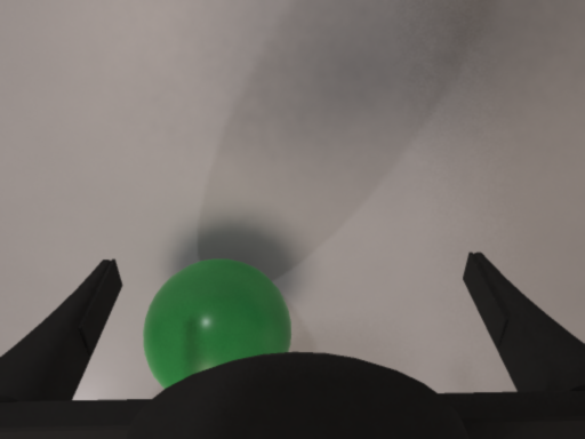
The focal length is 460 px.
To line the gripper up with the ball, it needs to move 3.0 centimetres left.
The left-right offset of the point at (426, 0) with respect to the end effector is 4.9 centimetres right.
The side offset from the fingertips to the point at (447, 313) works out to 8.5 centimetres right.
